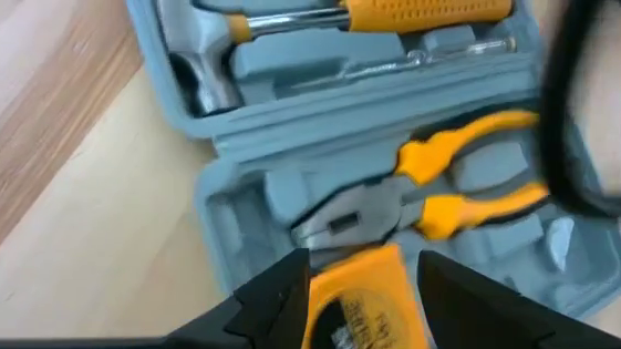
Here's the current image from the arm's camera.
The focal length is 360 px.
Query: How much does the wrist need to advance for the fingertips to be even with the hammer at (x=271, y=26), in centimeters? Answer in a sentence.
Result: Projected onto the approach axis, the distance from the fingertips to the hammer at (x=271, y=26) comes to 6.2 centimeters.
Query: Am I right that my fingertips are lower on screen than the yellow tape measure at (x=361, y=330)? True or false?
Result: False.
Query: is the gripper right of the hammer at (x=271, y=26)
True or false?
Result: True
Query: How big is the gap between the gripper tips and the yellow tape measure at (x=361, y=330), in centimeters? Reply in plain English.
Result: Straight-line range from the fingertips to the yellow tape measure at (x=361, y=330): 2.8 centimeters.
